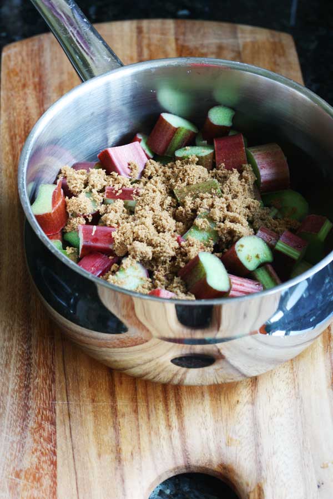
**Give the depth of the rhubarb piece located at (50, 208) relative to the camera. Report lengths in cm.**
49.8 centimeters

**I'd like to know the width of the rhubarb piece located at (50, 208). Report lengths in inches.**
0.8 inches

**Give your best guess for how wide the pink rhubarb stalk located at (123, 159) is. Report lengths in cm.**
1.8 centimeters

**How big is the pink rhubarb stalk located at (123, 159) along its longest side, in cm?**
2.8 centimeters

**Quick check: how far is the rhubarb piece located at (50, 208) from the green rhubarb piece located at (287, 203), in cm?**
13.8 centimeters

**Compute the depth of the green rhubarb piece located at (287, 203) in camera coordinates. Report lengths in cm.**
52.7 centimeters

